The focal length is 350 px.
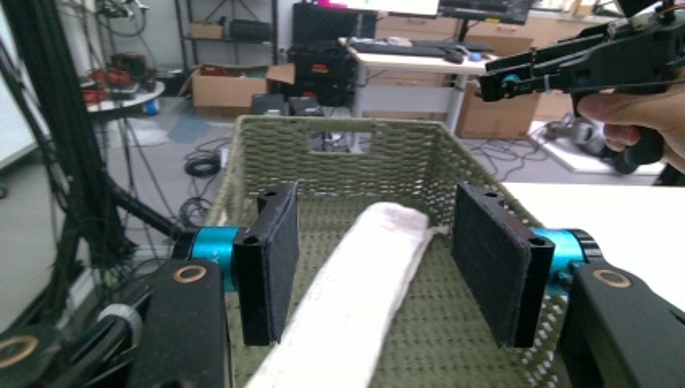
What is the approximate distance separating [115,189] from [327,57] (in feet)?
6.447

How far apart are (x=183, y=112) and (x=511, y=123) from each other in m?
2.394

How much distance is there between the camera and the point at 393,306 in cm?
31.2

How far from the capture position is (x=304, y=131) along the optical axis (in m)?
0.444

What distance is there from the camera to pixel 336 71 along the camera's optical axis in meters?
2.744

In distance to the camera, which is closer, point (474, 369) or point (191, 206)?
point (474, 369)

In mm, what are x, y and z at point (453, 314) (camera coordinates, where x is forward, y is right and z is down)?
(328, 104, 113)

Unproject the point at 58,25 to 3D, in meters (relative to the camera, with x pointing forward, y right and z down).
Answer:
(0.911, -0.743, -0.442)

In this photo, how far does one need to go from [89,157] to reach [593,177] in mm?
2527

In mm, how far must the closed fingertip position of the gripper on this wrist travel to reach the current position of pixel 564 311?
210

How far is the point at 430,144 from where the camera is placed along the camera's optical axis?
0.470 m

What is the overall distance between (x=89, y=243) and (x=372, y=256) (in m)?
1.137

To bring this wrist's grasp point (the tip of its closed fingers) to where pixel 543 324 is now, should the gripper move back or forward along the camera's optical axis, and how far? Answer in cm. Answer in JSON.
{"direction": "forward", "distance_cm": 14.6}

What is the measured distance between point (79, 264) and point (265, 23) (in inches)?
90.52

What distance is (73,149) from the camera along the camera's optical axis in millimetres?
1024

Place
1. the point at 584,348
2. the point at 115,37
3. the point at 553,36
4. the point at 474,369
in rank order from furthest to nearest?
the point at 115,37 > the point at 553,36 > the point at 474,369 > the point at 584,348

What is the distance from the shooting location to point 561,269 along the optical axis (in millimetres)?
75

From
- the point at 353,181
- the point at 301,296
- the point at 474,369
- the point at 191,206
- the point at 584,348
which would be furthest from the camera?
the point at 191,206

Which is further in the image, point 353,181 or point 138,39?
point 138,39

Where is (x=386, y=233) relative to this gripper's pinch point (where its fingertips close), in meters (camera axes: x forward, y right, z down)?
(0.276, 0.039, 0.036)

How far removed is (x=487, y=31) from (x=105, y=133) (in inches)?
101.12

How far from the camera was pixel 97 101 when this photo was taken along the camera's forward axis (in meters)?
2.261

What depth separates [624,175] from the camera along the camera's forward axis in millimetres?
2130

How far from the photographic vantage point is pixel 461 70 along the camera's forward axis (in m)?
1.530

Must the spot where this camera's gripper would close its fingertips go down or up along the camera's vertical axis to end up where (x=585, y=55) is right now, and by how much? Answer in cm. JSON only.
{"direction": "up", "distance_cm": 9.7}

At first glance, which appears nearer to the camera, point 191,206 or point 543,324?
point 543,324

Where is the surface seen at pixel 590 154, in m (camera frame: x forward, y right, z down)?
(2.313, 1.646, -0.264)
